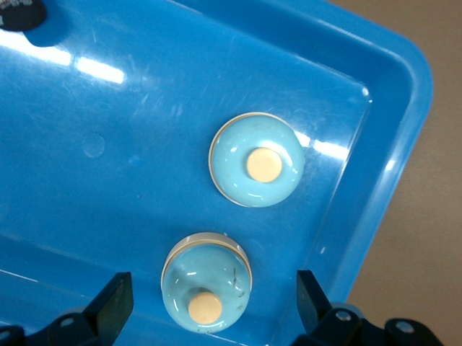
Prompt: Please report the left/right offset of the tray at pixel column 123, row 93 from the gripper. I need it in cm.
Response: 6.3 centimetres to the left

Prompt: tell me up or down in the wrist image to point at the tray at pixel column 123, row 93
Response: up

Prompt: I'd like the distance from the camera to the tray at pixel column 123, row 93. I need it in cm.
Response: approximately 18.8 centimetres

